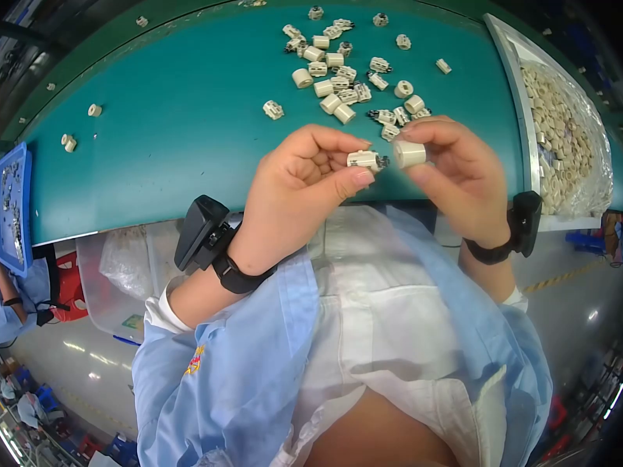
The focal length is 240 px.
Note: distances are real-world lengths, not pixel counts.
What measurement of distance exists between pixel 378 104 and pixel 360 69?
2.09 inches

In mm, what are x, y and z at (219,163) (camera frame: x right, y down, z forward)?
(-109, -86, 265)

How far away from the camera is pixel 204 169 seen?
267 mm

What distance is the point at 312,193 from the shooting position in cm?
16.1

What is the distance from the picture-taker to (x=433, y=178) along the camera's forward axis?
151 millimetres

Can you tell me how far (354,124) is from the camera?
26.8 centimetres

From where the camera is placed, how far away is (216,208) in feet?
0.610

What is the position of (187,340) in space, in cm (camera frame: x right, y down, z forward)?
(-12.5, 10.9, 20.1)

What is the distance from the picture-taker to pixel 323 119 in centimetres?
26.0

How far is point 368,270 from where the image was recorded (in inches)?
7.97

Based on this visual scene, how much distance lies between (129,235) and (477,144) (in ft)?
3.670

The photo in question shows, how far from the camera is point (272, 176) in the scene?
156 millimetres

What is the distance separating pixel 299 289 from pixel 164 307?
0.626 ft

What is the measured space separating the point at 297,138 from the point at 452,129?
0.107m

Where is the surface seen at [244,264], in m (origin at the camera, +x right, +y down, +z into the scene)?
(-0.054, 0.025, 0.187)

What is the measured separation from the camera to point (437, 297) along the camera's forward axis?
17.1cm
